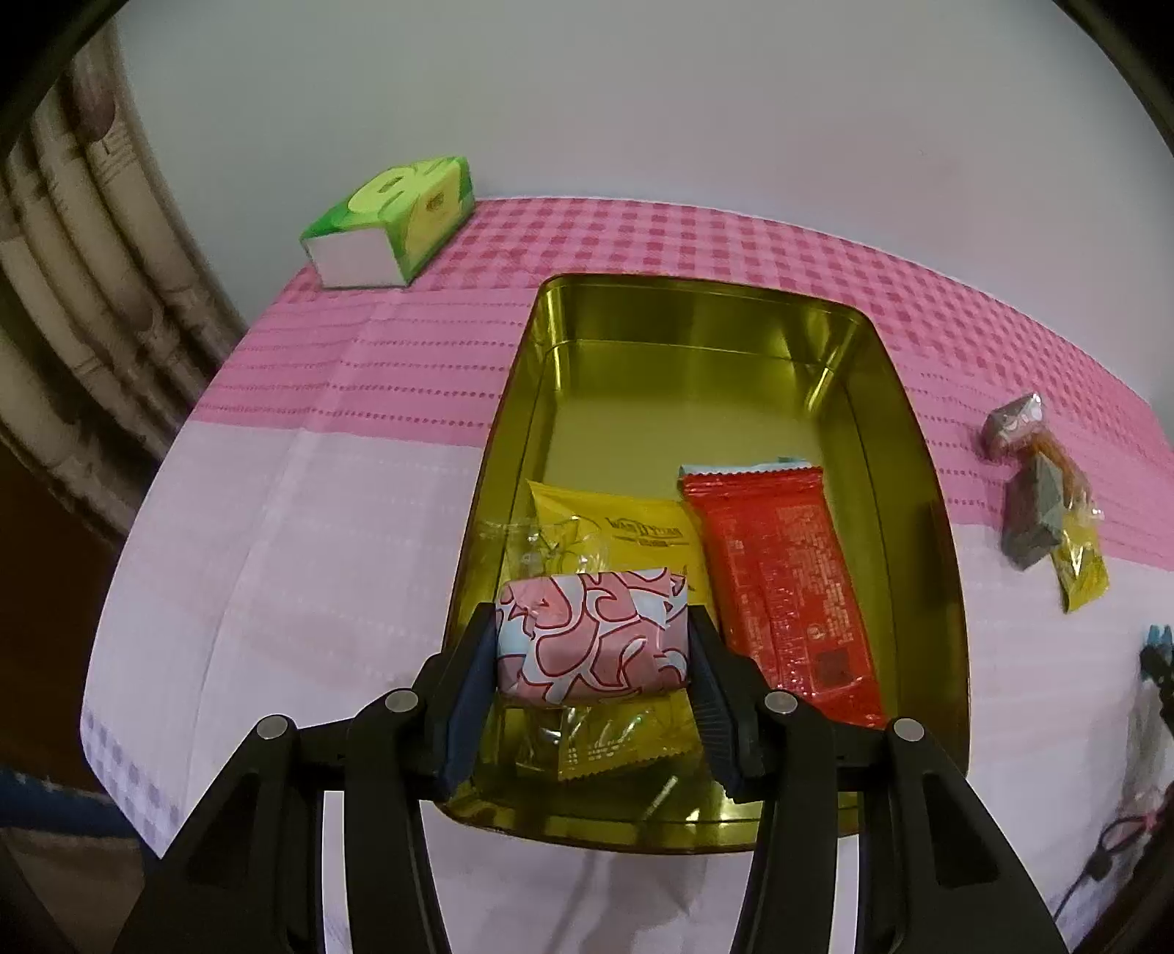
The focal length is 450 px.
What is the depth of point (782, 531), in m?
0.16
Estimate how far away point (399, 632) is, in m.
0.17
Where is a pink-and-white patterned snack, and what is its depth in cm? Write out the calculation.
Location: (577, 637)
Endpoints: (497, 645), (686, 631)
Span in pixels = sqrt((686 - 497)**2 + (645 - 631)**2) = 190 px
Actual span ~ 4.6 cm
Distance from the camera = focal length * actual span / span in pixels = 450 * 4.6 / 190 = 10.9 cm
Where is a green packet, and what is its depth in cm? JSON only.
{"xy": [376, 240], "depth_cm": 26.1}
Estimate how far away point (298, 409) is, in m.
0.24
